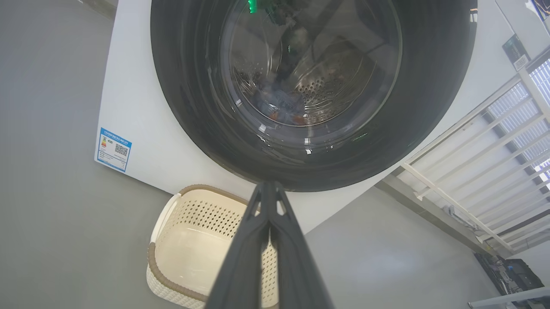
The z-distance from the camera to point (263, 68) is thirty-six centimetres.
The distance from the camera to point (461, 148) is one hundred nineteen centimetres.
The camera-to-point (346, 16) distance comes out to thirty centimetres.
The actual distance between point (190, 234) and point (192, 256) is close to five centimetres.
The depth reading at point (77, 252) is thirty-six centimetres.
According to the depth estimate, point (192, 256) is forty-eight centimetres from the camera.
